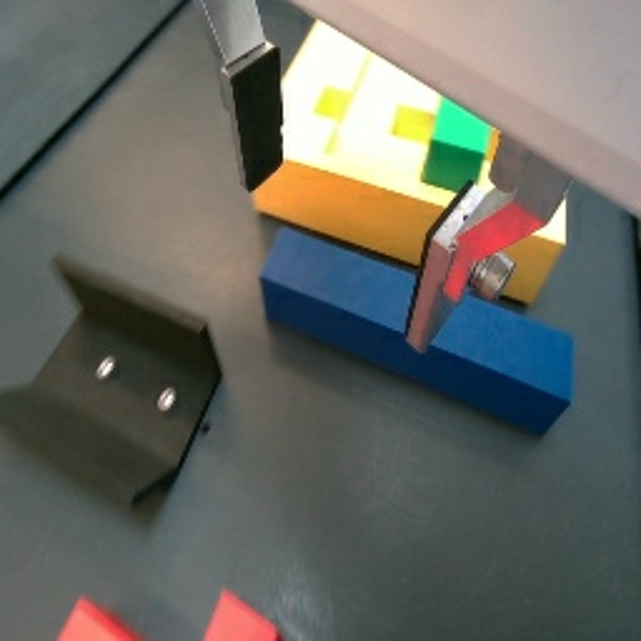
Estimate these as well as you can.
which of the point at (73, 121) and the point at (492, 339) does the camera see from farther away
I think the point at (73, 121).
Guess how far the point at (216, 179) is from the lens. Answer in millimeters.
Maybe 365 mm.
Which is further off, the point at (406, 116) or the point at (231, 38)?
Probably the point at (406, 116).
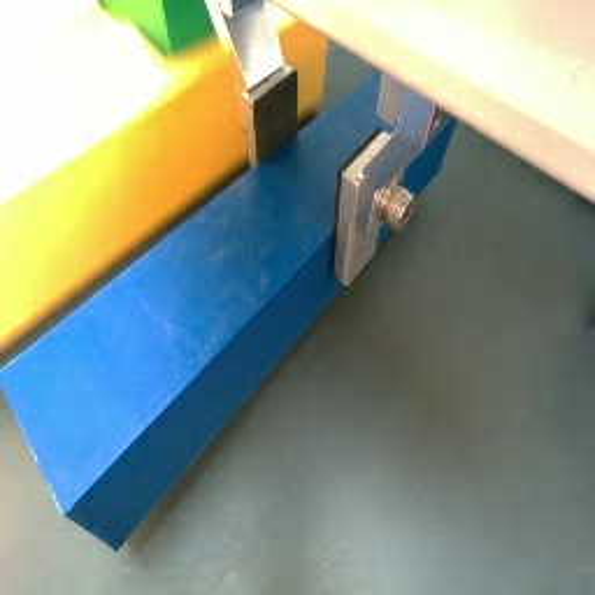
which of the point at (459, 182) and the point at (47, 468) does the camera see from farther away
I think the point at (459, 182).
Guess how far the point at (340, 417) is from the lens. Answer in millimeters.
Maybe 151 mm.
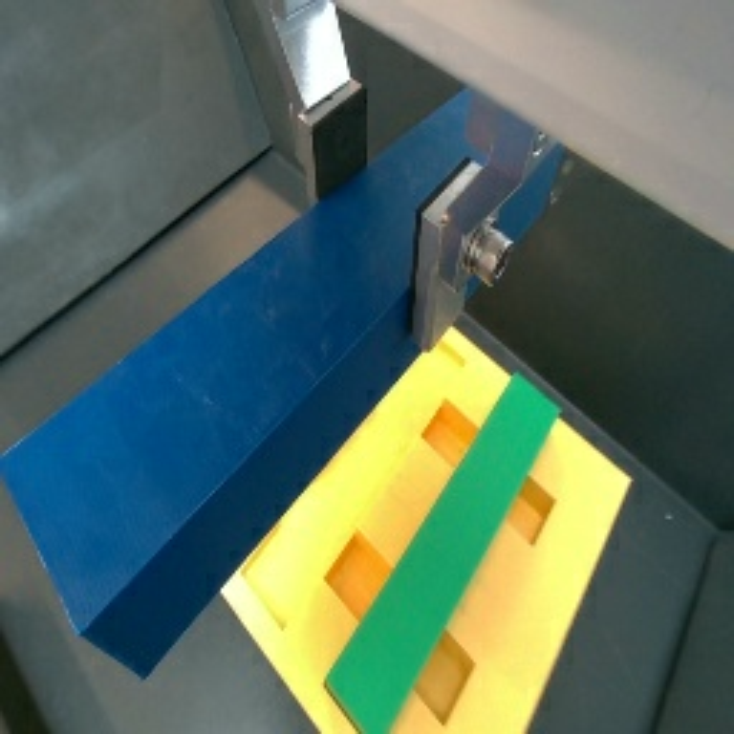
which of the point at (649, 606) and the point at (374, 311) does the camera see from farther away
I think the point at (649, 606).
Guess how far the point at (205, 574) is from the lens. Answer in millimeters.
Maybe 114 mm.
